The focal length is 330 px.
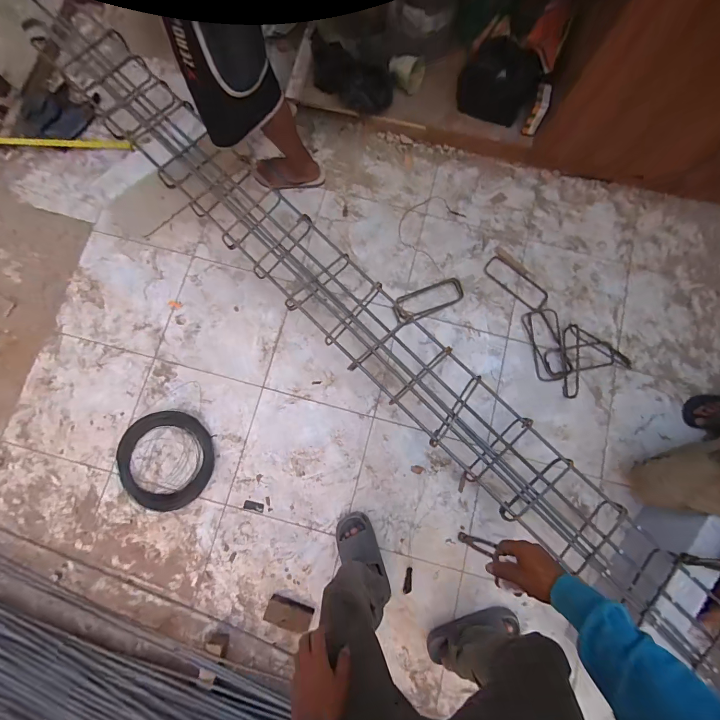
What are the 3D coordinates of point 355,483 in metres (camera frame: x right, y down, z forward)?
(-0.017, 0.416, 1.120)

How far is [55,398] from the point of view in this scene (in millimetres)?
1143

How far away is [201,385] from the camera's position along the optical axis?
116.2 cm

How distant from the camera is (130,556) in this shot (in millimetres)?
1073

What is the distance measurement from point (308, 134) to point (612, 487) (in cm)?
173.6

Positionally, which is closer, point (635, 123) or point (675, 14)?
point (675, 14)

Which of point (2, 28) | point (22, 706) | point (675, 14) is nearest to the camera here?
point (675, 14)

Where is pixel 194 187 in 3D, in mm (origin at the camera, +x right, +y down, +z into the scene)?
(-547, -571, 1102)

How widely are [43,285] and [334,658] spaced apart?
1.49 m

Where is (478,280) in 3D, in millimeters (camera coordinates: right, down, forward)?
(444, -299, 1255)

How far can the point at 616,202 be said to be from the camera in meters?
1.33

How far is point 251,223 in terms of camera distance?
1089 mm

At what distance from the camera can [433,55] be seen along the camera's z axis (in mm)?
1240

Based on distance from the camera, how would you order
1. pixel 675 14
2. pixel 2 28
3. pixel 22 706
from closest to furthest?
pixel 675 14
pixel 22 706
pixel 2 28

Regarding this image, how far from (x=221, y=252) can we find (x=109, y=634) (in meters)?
1.29

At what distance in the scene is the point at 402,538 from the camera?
1.09 m

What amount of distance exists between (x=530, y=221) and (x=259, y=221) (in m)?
1.03

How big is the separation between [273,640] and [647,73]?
6.630 ft

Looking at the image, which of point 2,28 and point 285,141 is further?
point 2,28

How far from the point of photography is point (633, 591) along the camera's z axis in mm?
908

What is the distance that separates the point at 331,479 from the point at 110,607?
775 mm

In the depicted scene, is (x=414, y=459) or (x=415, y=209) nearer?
(x=414, y=459)

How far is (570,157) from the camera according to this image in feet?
4.29
